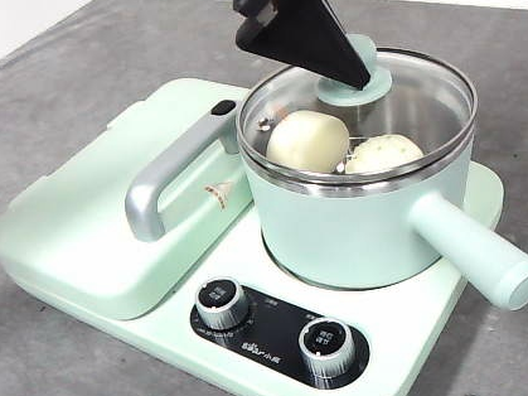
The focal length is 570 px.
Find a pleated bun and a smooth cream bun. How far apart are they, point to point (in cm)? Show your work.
Pleated bun: pixel (383, 154), depth ≈ 38.7 cm
Smooth cream bun: pixel (306, 140), depth ≈ 40.4 cm
Offset across the image ≈ 5.4 cm
Depth offset = 40.4 - 38.7 = 1.7 cm
Distance = √(offset across the image² + depth offset²) = √(5.4² + 1.7²) = 5.7 cm
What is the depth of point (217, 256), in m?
0.435
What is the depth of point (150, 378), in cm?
43.9
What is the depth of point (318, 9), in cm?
33.1
